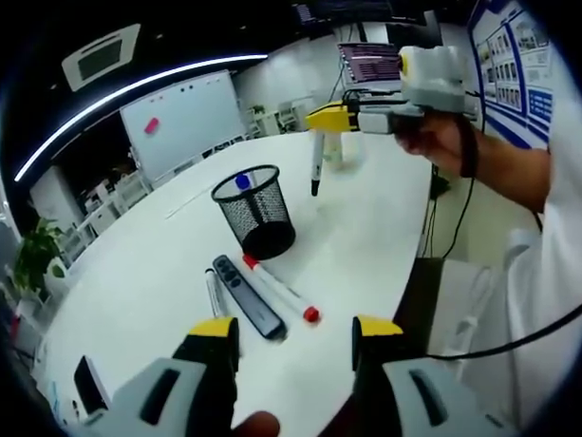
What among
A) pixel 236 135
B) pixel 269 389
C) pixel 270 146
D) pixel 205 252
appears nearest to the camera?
pixel 269 389

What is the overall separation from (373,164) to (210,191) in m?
0.456

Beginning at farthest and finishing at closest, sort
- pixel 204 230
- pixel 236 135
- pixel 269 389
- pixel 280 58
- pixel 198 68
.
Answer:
1. pixel 280 58
2. pixel 198 68
3. pixel 236 135
4. pixel 204 230
5. pixel 269 389

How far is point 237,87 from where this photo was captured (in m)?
5.291

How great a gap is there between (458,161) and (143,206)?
1.057 m

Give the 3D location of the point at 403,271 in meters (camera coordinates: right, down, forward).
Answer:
(0.117, 0.055, 0.180)

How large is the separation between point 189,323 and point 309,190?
11.96 inches

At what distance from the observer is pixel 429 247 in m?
1.027

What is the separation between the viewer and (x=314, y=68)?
151.63 inches

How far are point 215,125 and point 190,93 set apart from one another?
333 millimetres

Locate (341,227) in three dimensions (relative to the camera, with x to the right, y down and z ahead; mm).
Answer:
(68, 12, 266)

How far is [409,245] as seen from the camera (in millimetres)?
203

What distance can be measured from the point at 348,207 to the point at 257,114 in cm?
451.1

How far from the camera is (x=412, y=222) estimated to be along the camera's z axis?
231mm

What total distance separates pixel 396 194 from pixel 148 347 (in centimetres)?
43.2

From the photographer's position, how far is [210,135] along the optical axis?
130.7 centimetres

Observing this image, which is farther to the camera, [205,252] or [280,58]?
[280,58]

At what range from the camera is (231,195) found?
25.5cm

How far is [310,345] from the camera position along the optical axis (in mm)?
148

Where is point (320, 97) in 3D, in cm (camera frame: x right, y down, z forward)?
(70.0, -294.6, 418.7)

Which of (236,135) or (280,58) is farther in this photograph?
(280,58)

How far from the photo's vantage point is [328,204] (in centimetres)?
32.1

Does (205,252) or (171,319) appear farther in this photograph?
(205,252)
